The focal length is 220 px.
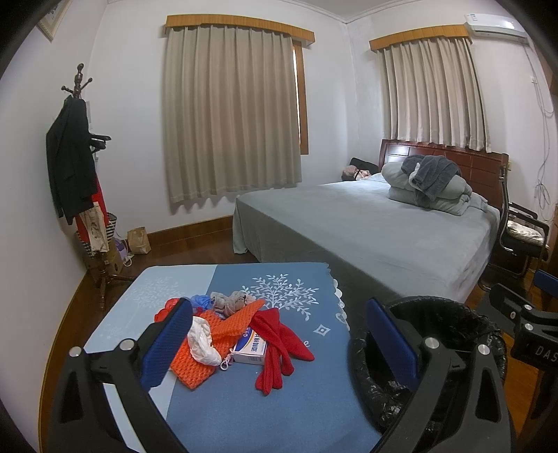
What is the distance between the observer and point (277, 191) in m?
1.842

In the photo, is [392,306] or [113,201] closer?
[392,306]

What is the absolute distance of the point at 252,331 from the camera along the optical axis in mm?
354

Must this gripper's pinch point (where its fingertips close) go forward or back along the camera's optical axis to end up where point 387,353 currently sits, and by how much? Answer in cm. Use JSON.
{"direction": "back", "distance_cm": 4.6}

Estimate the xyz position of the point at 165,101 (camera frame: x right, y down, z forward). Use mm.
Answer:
(-1137, -1359, 1606)

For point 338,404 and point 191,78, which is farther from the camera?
point 191,78

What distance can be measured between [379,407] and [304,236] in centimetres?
85.9

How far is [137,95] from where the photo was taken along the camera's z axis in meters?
1.449

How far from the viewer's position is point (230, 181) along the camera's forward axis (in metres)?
2.233

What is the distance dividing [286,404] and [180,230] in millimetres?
2206

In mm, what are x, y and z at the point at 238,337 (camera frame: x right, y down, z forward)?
(-68, 170, 328)

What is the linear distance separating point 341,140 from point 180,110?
7.365ft

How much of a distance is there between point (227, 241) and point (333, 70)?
2867 mm

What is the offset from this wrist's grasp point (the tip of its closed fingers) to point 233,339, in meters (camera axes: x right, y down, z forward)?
(-0.075, 0.138, 0.194)

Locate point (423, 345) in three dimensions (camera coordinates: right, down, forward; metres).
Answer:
(0.059, 0.044, 0.063)

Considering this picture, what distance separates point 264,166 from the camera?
2.330m

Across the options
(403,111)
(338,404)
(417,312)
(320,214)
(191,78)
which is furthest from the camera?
(403,111)

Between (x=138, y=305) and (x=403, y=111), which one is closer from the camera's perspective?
(x=138, y=305)

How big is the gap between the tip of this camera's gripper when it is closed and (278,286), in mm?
413

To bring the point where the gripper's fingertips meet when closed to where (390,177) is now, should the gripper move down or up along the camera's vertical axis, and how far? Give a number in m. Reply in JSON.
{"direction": "up", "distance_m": 0.541}

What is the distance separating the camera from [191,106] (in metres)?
1.732

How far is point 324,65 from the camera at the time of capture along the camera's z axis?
2.286m

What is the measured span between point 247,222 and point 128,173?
1373mm

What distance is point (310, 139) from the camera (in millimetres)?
2603

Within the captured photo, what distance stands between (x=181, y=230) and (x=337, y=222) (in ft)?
5.646

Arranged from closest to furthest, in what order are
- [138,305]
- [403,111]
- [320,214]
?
[138,305] < [320,214] < [403,111]

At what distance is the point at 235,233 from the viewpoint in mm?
1882
